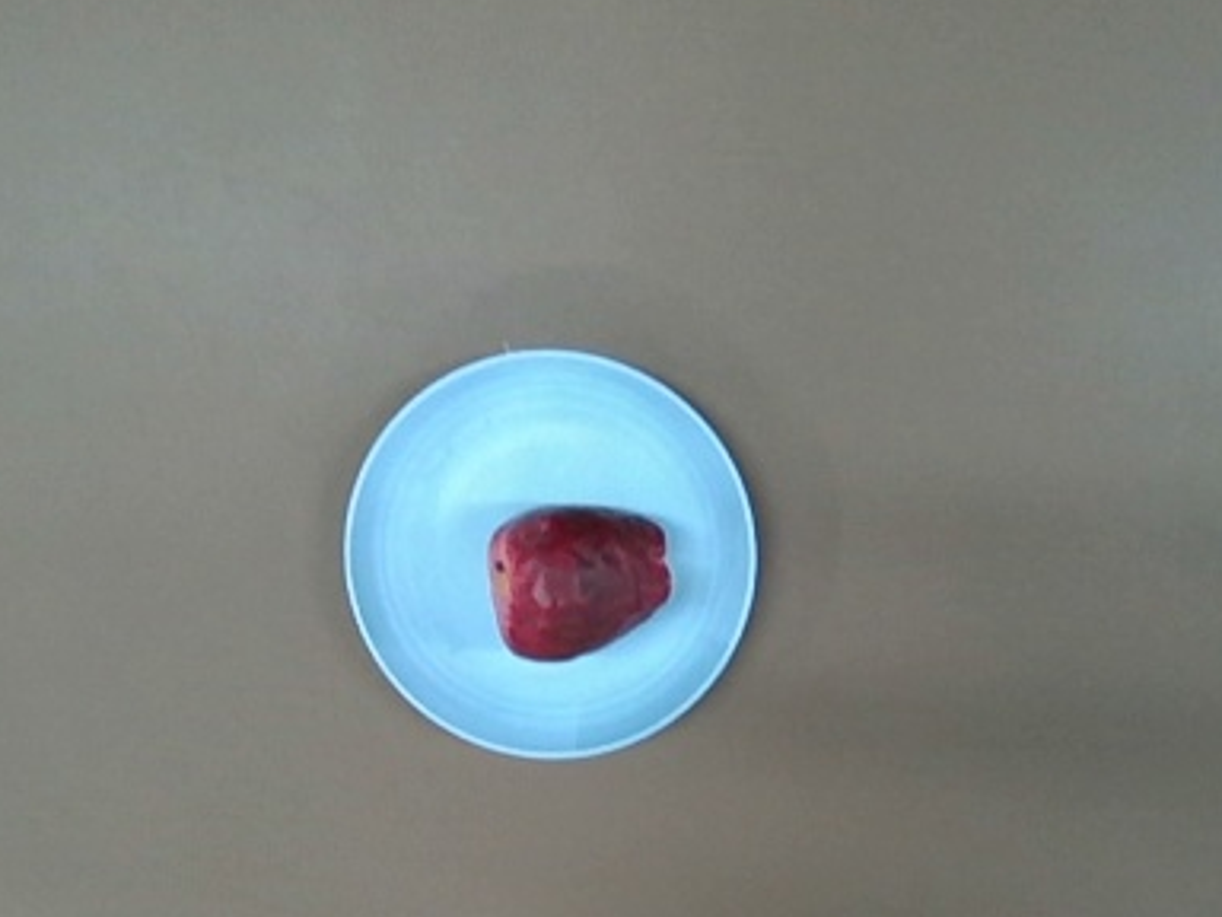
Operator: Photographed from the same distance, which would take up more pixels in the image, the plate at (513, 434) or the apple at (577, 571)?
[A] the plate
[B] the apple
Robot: A
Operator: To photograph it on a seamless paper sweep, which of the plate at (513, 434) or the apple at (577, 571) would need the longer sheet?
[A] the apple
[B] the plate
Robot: B
